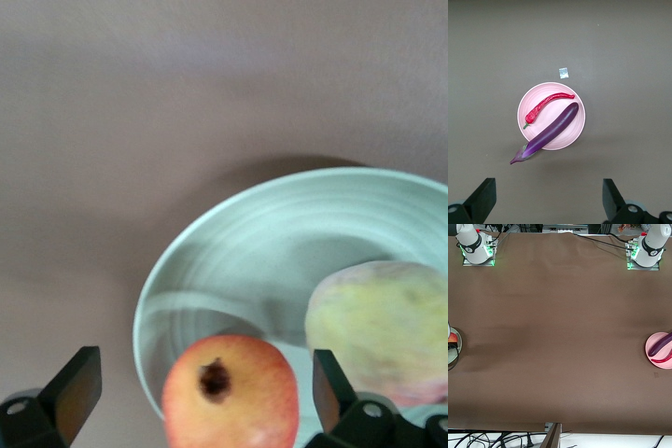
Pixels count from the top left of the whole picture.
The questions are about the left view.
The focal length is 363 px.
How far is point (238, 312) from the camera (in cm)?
21.7
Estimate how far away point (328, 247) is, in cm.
20.0
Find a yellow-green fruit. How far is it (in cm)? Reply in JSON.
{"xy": [397, 330], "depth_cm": 15.5}
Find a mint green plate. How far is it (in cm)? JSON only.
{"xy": [242, 251], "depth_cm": 20.1}
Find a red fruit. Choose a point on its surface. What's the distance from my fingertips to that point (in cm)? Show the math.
Where the fingertips would meet: pixel (210, 356), depth ~ 16.4 cm
Red fruit: pixel (229, 391), depth ~ 16.2 cm
Ahead = object depth - fingertip depth = 16.2 - 16.4 = -0.2 cm
Right of the fingertips ~ 0.9 cm
Down from the fingertips ~ 1.5 cm
Straight-line distance = sqrt(ahead**2 + right**2 + down**2) = sqrt((-0.2)**2 + 0.9**2 + 1.5**2) = 1.8 cm
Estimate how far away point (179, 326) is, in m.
0.216
